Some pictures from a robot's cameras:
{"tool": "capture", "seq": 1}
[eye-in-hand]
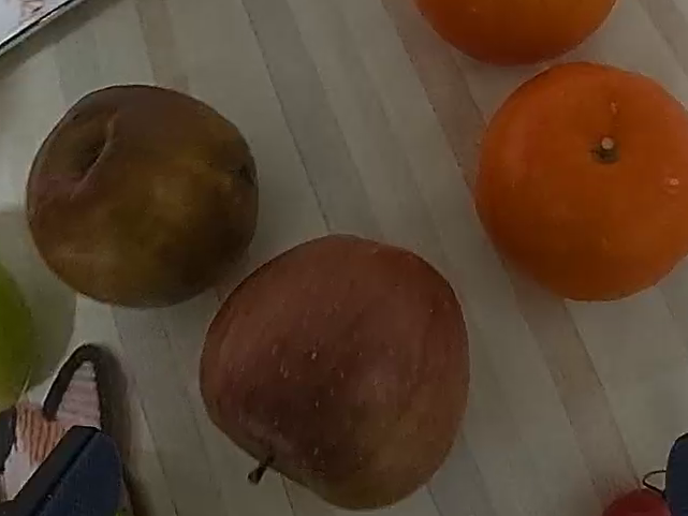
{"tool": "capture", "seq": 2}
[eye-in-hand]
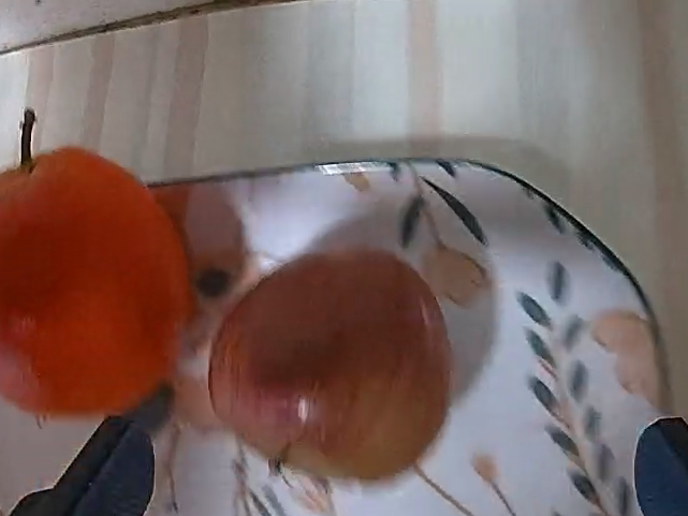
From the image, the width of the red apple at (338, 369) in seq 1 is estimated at 6 cm.
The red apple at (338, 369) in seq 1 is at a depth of 14 cm.
